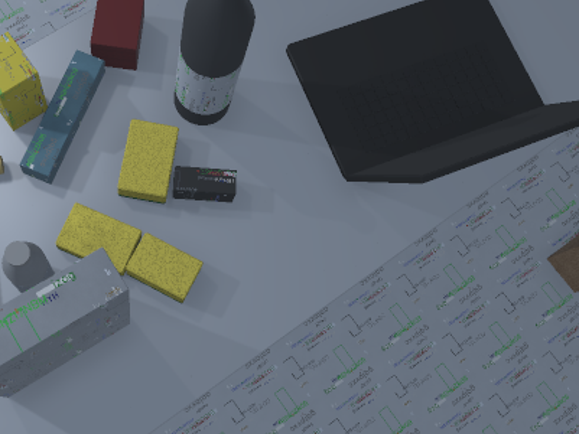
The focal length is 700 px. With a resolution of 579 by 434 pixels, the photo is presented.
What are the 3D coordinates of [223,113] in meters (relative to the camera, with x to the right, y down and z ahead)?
(-0.102, -0.157, 1.066)

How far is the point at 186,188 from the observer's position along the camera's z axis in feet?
3.275

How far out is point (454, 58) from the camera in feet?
3.887

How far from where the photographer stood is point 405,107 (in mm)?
1142

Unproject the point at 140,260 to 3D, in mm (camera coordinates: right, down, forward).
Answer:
(-207, 60, 956)

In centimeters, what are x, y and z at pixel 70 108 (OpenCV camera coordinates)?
(-32.2, -16.0, 99.9)

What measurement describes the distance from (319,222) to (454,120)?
0.897ft

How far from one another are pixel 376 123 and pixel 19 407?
0.678m

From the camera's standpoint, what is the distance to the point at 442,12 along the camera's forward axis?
1206 millimetres

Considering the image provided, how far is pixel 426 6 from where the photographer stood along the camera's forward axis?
47.38 inches

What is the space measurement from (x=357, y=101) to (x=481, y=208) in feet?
3.377

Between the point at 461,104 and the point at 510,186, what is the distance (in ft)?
3.261

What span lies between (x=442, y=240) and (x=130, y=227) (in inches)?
47.48

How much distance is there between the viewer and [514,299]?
1.997 m

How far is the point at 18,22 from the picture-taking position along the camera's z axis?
6.291 feet

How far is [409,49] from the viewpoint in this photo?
1174 mm

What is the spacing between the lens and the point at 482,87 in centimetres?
118.2
